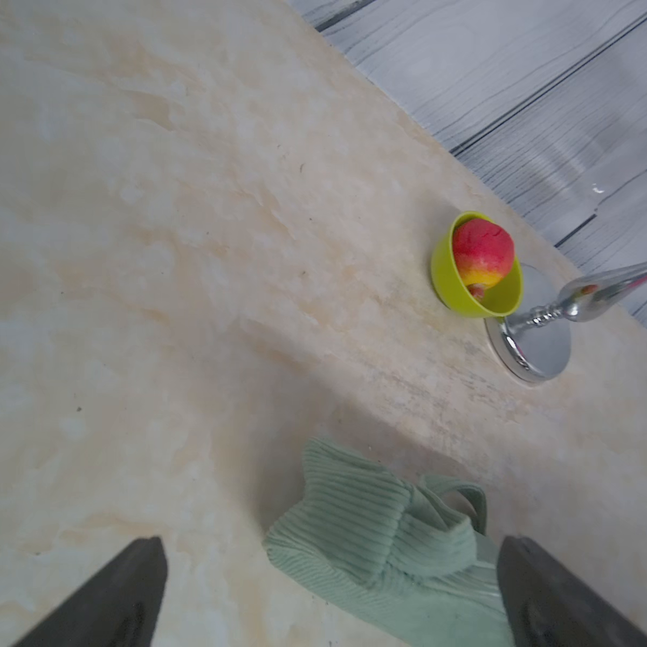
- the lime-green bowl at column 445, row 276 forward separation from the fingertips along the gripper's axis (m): 0.299
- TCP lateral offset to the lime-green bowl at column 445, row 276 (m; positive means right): +0.131
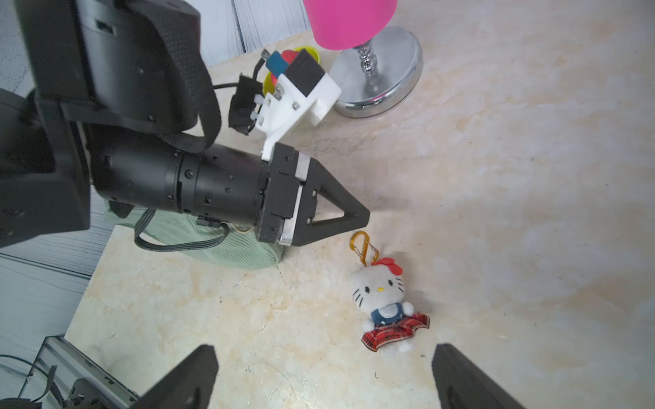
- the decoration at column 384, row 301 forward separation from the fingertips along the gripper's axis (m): 0.097
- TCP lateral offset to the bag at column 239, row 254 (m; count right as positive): -0.110
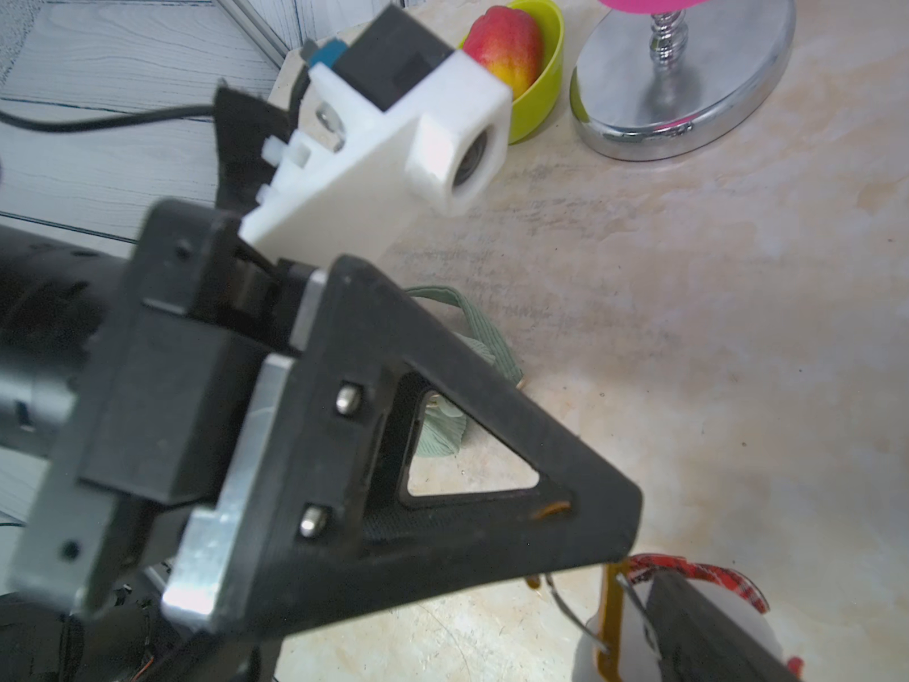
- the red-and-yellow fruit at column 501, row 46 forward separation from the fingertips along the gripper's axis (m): 0.298
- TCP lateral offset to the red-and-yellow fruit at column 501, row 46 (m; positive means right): +0.024
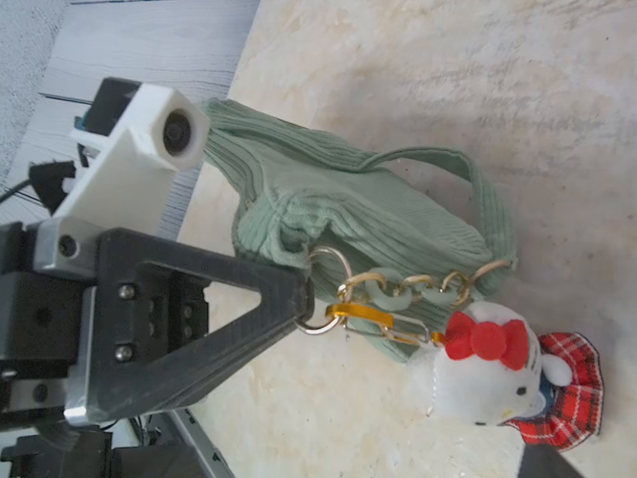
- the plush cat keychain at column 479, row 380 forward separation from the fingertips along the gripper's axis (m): 0.048
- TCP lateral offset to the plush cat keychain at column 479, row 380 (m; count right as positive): +0.045
